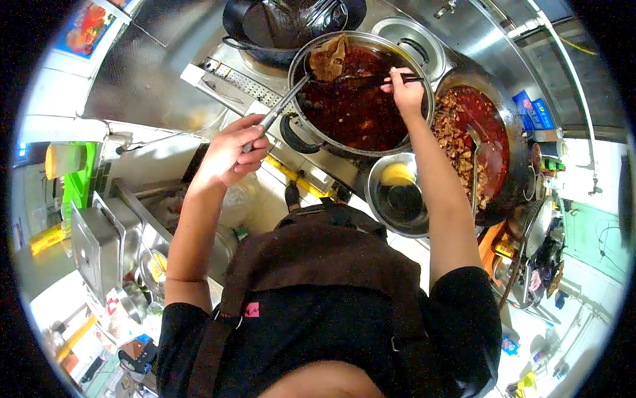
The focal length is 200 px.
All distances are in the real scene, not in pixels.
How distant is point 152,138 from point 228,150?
0.783 m

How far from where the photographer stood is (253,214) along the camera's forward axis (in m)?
1.101

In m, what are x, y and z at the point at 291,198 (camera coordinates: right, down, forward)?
(-0.209, -0.023, 1.319)

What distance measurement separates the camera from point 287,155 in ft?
4.314

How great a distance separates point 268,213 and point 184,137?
27.24 inches

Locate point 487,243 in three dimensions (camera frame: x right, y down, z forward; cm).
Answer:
(68.0, 17.2, 62.9)

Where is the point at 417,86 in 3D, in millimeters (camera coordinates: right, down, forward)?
(197, -242, 342)

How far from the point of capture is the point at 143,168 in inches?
28.83

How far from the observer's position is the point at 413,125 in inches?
14.00

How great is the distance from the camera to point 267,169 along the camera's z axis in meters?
1.319

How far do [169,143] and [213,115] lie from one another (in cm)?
40.2

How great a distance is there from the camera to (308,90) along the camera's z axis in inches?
18.46

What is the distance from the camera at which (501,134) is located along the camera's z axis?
500 mm

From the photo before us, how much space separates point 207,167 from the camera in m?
0.241

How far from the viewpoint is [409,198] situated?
603 mm
